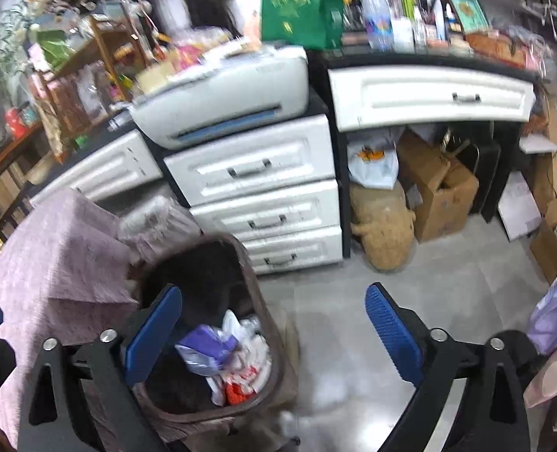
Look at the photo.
Give me the range from the camera to the spot at [265, 238]. No need to be exact.
Answer:
31 inches.
Give me the range from the camera to the spot at [309, 391]. No need to be exact.
Answer:
24 inches.
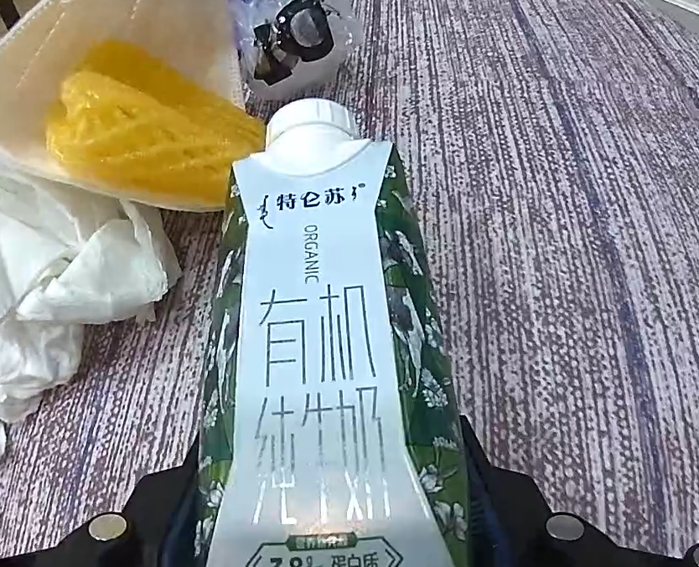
Give me the range from the camera to the spot at [539, 196]. No need to be exact.
Answer:
7 inches.
Give me the range from the camera to the spot at [381, 511]. No need to be exact.
Answer:
3 inches.
